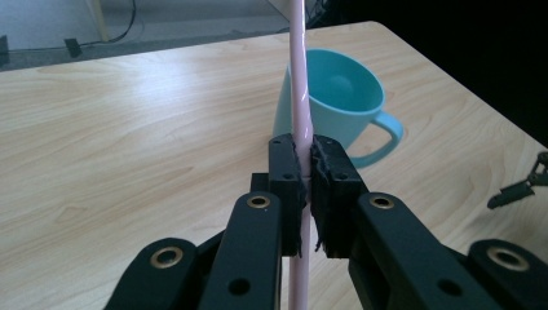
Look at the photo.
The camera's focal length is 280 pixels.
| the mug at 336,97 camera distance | 28.4cm |
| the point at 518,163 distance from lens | 40.3cm |
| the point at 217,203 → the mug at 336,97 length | 15.7cm |
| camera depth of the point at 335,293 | 22.6cm |
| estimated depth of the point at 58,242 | 20.4cm |
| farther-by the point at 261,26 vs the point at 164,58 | 143.5cm |
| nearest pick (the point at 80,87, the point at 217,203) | The point at 217,203 |
